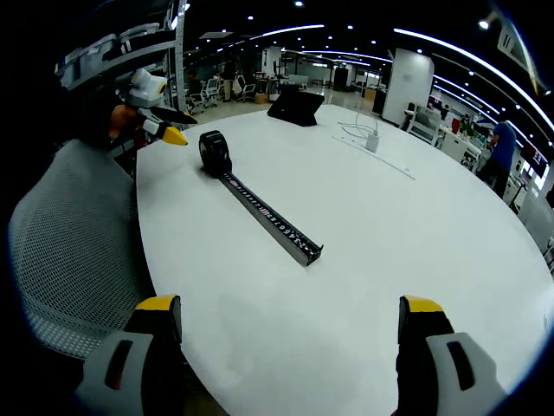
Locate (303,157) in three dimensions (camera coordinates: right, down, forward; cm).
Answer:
(4.6, -13.5, 43.2)

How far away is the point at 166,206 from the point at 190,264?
0.474 ft

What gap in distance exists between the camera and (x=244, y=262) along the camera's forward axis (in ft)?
0.728

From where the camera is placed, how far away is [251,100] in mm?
4509

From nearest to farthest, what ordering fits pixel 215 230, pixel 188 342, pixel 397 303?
1. pixel 188 342
2. pixel 397 303
3. pixel 215 230

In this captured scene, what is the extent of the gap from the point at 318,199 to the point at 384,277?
170 mm

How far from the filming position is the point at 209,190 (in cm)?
32.4

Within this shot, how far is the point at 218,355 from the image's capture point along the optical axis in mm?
136

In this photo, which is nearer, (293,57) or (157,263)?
(157,263)

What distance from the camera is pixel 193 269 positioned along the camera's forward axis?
0.679 feet

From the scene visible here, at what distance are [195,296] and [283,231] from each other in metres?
0.141

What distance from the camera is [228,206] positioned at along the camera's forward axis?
294 millimetres

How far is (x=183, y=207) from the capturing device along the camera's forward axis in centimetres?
28.8

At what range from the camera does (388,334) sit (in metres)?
0.152

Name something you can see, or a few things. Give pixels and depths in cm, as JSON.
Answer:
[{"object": "case", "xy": [213, 149], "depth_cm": 31.7}, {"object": "blade", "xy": [269, 215], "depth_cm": 26.6}]

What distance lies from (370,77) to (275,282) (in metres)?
7.015

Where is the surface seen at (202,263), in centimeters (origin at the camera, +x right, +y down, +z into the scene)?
(-10.6, 6.6, 21.4)

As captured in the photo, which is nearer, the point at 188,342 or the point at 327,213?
the point at 188,342
